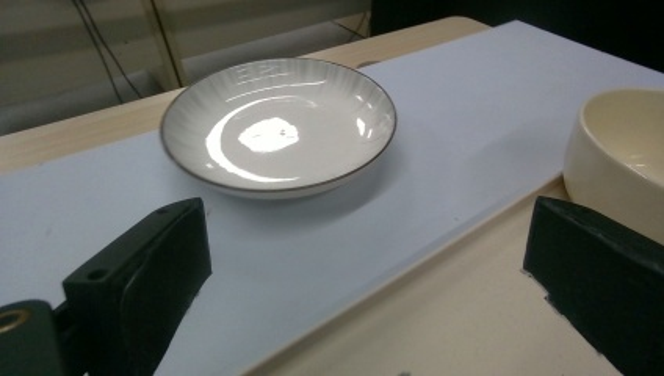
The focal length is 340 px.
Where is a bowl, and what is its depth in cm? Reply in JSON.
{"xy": [277, 129], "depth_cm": 29.4}
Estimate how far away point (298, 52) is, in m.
1.63
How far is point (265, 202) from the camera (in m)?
0.24
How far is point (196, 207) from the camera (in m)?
0.08
